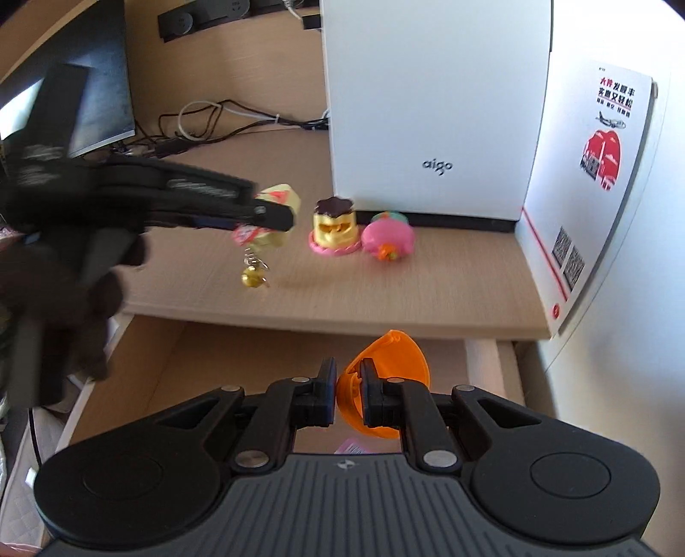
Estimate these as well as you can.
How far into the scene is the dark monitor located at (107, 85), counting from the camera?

50.7 cm

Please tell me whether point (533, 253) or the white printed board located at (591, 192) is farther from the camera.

point (533, 253)

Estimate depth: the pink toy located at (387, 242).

30.7 cm

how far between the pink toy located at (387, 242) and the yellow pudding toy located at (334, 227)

6.1 cm

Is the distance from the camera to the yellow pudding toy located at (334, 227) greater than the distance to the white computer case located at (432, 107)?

yes

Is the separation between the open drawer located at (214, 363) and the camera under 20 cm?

no

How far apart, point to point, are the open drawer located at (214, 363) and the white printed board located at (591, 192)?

43.3 cm

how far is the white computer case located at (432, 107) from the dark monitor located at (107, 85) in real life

79.2 cm

